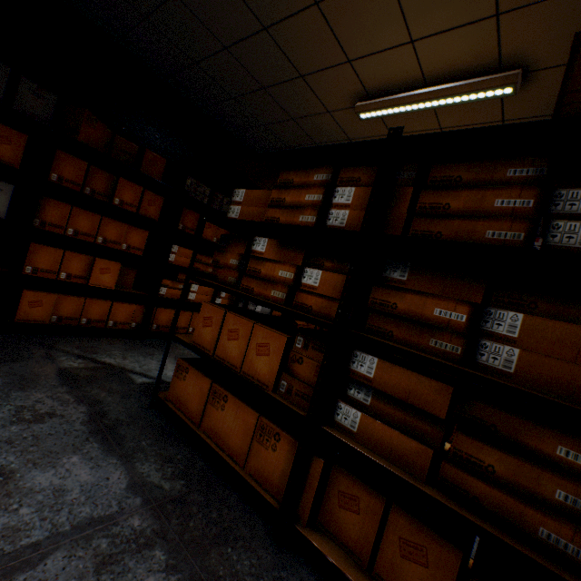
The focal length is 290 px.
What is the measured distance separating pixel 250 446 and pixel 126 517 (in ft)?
1.82

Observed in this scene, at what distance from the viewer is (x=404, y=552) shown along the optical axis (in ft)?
3.36

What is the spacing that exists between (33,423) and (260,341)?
1.26 meters

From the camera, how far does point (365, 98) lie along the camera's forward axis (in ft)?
8.87

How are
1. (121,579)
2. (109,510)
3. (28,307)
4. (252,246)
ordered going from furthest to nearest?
(28,307) > (252,246) > (109,510) > (121,579)

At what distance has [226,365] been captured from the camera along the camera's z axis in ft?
5.38

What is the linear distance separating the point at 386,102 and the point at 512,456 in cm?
275

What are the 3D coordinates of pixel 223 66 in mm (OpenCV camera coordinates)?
(-649, -2177, 2826)

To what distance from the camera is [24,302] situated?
254cm

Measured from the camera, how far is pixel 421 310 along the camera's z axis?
1.13 m

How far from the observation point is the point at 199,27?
2.44 m

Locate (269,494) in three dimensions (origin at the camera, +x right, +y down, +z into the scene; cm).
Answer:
(-10, 94, 133)

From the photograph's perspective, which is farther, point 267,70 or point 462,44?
point 267,70

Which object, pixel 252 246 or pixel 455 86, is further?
pixel 455 86

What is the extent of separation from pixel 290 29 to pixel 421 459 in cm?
288

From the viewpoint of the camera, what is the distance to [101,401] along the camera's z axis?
1898 mm

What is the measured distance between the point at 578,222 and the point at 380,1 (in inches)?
74.9

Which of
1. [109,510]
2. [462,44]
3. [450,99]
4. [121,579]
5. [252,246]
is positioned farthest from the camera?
[450,99]

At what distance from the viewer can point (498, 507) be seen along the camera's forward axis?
878mm

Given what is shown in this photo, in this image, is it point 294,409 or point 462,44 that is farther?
point 462,44

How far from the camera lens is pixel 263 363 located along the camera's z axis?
148 cm

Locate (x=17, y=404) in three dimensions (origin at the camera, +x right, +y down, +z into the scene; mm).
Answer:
(-1534, 641, 1634)

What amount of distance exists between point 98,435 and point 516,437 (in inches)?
74.5
